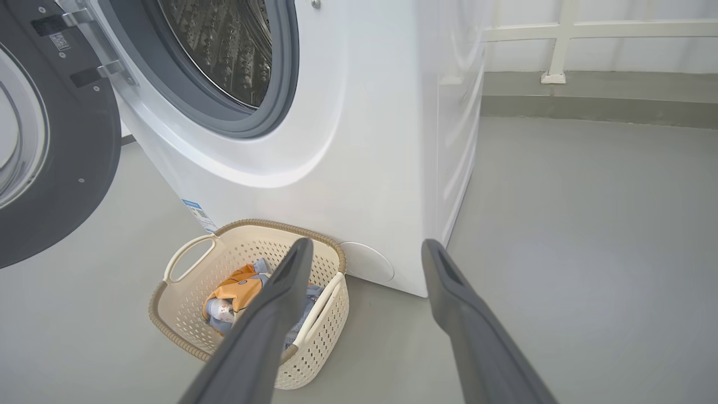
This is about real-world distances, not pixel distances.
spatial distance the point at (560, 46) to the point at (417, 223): 945 mm
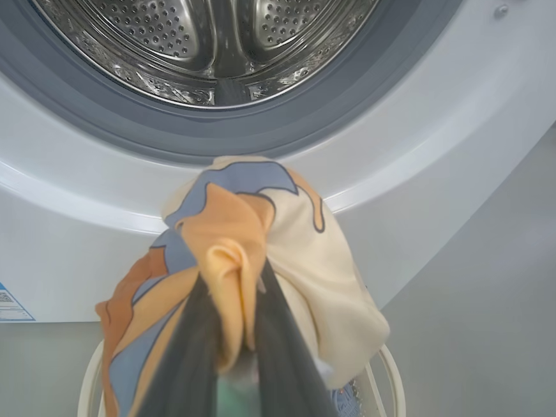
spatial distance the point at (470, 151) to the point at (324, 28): 367 mm
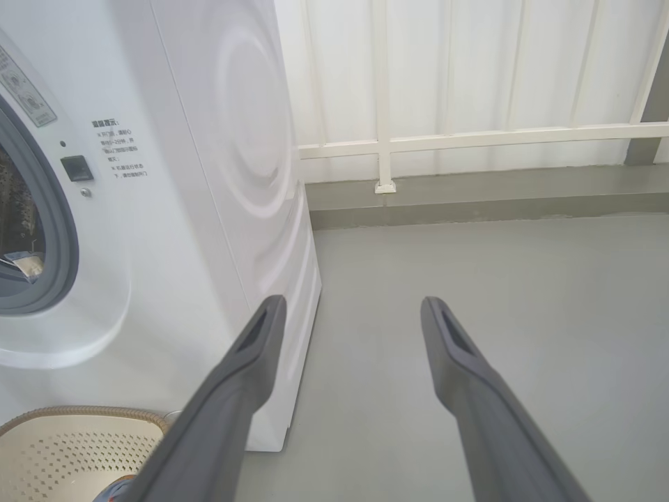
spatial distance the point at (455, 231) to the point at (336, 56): 660 mm
